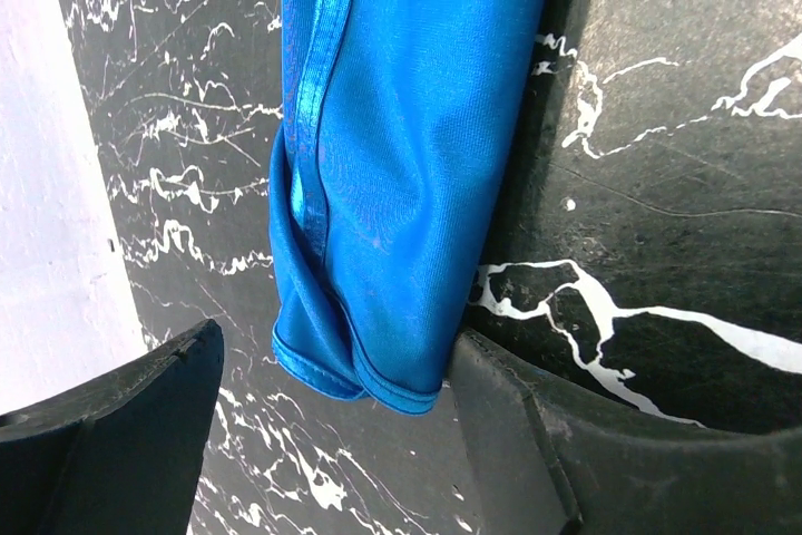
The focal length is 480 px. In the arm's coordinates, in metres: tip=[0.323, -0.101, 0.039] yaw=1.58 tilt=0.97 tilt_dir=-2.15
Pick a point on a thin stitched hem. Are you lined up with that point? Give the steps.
Thin stitched hem: pixel (303, 368)
Where the gripper would land, going straight down: (340, 327)
Gap right in the picture ≈ -0.015 m
Gap up in the picture ≈ -0.022 m
Picture right, in the arm's axes = (cos(yaw), sin(yaw)) = (cos(1.58), sin(1.58)) = (-0.009, 1.000)
Picture up, in the arm's axes = (-sin(yaw), cos(yaw)) = (-1.000, -0.009)
Move = gap right × picture right + gap up × picture up = -0.015 × (-0.009, 1.000) + (-0.022) × (-1.000, -0.009) = (0.022, -0.015) m
Target = tip + move = (0.323, -0.101) + (0.022, -0.015) = (0.345, -0.116) m
Distance to move = √(0.022² + (-0.015)²) = 0.027 m
Lined up (within 0.02 m)? 0.027 ≥ 0.02, so no
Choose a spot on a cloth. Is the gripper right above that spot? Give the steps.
Cloth: pixel (404, 69)
Where the gripper would land, going straight down: (340, 327)
Gap right in the picture ≈ 0.014 m
Gap up in the picture ≈ 0.075 m
Picture right, in the arm's axes = (cos(yaw), sin(yaw)) = (cos(1.58), sin(1.58)) = (-0.009, 1.000)
Picture up, in the arm's axes = (-sin(yaw), cos(yaw)) = (-1.000, -0.009)
Move = gap right × picture right + gap up × picture up = 0.014 × (-0.009, 1.000) + 0.075 × (-1.000, -0.009) = (-0.075, 0.013) m
Target = tip + move = (0.323, -0.101) + (-0.075, 0.013) = (0.248, -0.088) m
Distance to move = √((-0.075)² + 0.013²) = 0.076 m
Lined up (within 0.02 m)? 0.076 ≥ 0.02, so no
